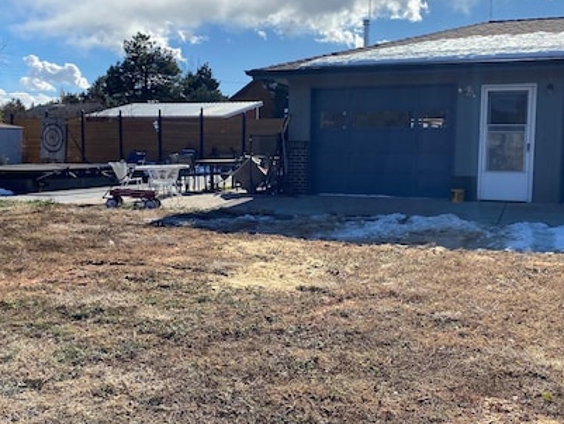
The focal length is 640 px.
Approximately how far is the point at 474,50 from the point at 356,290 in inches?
321

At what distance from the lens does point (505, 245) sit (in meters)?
7.71

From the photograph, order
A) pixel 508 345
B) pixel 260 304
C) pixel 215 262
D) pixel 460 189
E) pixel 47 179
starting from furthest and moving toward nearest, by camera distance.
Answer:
pixel 47 179
pixel 460 189
pixel 215 262
pixel 260 304
pixel 508 345

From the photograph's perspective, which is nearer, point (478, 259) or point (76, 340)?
point (76, 340)

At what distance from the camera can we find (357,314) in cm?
473

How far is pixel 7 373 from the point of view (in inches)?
139

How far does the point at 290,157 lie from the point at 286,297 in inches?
331

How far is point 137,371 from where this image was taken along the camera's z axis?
3.58 m

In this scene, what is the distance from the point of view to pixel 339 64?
12.4 meters

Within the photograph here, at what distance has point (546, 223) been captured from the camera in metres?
9.21

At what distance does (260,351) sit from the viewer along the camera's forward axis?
3922 mm

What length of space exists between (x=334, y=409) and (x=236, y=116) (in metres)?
25.0

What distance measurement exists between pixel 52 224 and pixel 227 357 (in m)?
6.54

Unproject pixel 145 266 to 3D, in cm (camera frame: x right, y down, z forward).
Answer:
(-138, 55, 639)

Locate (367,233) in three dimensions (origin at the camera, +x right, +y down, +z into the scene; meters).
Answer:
(1.16, 0.29, 8.70)

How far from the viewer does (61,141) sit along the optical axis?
24.9 metres

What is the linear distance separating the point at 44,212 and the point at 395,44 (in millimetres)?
8579

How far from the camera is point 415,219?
31.8 feet

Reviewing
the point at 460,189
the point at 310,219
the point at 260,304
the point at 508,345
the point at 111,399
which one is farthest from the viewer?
the point at 460,189

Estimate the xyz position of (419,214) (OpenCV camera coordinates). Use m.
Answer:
(2.20, 0.05, 10.27)

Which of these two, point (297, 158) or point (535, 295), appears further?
point (297, 158)

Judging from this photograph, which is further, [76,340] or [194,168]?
[194,168]

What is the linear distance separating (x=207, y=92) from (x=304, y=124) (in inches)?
1469
